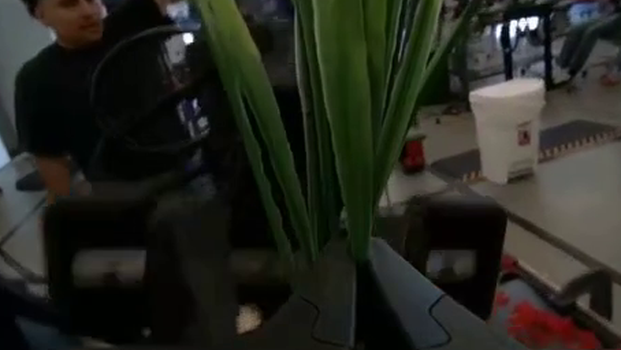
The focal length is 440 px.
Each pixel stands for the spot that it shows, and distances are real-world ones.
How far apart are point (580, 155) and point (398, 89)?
362.5 cm

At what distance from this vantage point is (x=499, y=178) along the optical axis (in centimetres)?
304.8

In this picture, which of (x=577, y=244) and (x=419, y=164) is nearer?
(x=577, y=244)

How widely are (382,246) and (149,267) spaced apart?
94 mm

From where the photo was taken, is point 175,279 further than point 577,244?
No

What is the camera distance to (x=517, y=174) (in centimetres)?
302.2

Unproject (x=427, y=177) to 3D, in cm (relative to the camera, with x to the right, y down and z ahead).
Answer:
(88.5, 1.6, 336.5)

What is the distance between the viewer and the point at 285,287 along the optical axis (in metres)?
0.173

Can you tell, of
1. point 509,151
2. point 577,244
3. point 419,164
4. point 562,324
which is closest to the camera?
point 562,324

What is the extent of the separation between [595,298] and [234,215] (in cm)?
65.3

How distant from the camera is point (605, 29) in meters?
4.362

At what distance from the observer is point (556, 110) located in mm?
4181

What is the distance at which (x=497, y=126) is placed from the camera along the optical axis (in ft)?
9.482

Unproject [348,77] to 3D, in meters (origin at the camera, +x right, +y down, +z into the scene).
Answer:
(0.008, -0.021, 0.098)

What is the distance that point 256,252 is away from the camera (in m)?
0.176

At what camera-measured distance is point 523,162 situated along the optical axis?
117.97 inches

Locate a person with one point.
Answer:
(78, 56)

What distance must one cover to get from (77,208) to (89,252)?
0.053 ft
